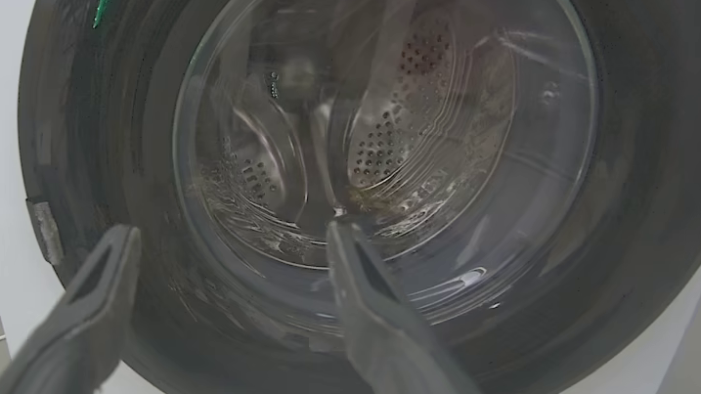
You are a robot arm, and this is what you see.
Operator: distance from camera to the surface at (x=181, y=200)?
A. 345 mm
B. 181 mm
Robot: A. 345 mm
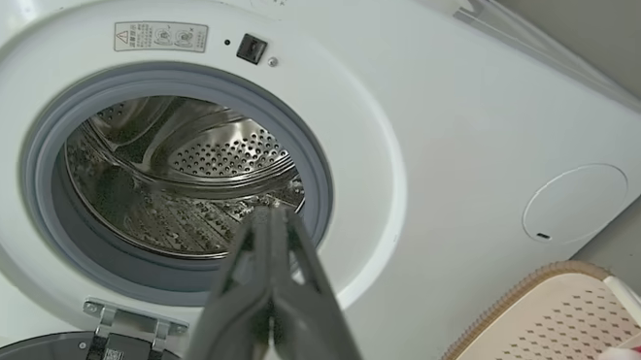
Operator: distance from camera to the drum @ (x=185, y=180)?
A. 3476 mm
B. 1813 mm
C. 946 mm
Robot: C. 946 mm
